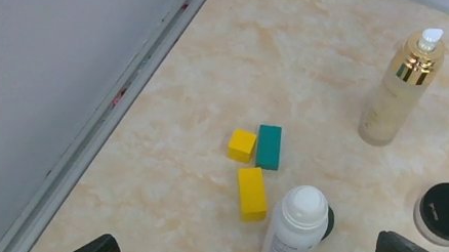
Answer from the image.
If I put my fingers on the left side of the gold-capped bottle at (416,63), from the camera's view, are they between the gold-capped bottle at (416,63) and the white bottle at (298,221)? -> yes
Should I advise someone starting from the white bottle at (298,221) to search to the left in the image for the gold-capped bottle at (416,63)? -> no
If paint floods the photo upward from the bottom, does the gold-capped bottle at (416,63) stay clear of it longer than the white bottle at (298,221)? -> yes
